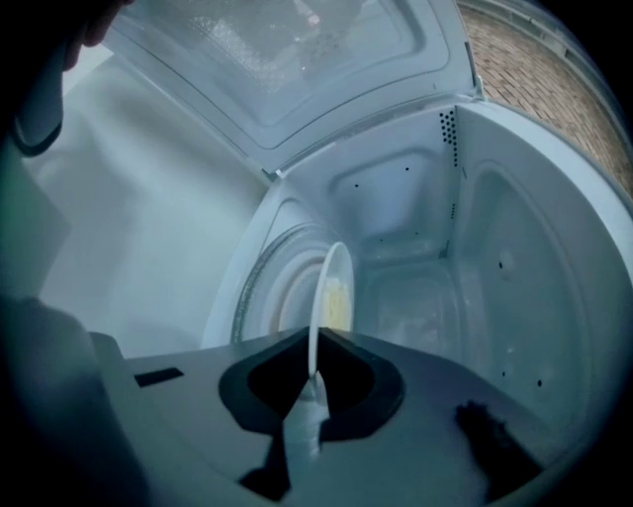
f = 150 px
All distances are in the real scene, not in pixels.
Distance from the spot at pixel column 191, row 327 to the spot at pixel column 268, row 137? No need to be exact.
Approximately 18 centimetres.
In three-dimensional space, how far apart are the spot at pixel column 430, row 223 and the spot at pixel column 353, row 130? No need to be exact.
Approximately 16 centimetres.
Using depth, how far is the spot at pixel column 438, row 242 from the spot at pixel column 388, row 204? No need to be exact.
Approximately 12 centimetres.
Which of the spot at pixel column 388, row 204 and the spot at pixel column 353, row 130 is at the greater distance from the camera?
The spot at pixel column 388, row 204.
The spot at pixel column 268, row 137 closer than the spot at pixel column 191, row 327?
Nope.
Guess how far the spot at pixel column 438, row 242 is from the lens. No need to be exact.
Approximately 20 centimetres.
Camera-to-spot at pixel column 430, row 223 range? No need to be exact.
Approximately 18 centimetres.
